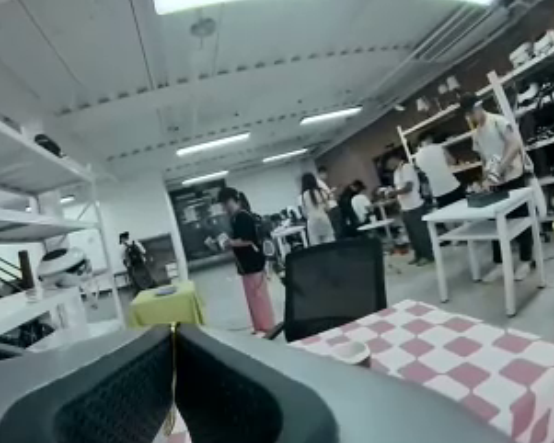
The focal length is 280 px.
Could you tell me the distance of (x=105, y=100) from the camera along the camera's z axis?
8.182 feet

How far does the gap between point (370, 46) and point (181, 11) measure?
279.6cm

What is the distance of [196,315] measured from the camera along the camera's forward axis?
245.1 centimetres

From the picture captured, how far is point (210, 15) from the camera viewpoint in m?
1.947

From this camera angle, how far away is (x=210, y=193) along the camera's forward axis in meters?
5.029

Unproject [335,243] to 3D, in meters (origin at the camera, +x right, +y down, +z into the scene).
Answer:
(0.272, 0.102, 1.354)

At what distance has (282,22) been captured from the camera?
2.440 m

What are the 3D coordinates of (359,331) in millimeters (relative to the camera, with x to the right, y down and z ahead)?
(266, 337, 889)

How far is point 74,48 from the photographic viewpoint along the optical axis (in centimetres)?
156.3

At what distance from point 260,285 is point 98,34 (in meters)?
2.668

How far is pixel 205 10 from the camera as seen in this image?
1.854 m

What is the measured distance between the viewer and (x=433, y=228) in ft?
8.201

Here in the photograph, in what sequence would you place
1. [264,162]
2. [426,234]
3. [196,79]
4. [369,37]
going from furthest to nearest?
[264,162], [426,234], [369,37], [196,79]

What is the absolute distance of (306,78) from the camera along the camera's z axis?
3.757 metres

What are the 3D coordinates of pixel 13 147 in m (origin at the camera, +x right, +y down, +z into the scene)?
(-1.279, -0.354, 0.936)

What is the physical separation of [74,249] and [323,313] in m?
1.598

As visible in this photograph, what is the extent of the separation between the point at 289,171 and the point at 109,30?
427.7cm

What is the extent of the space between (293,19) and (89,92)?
2.243 metres

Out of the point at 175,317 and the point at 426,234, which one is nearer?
the point at 175,317

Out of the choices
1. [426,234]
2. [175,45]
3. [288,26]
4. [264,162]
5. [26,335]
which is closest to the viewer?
[26,335]

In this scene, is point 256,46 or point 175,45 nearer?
point 175,45

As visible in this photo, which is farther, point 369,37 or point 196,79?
point 369,37

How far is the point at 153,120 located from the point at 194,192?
175.1 centimetres
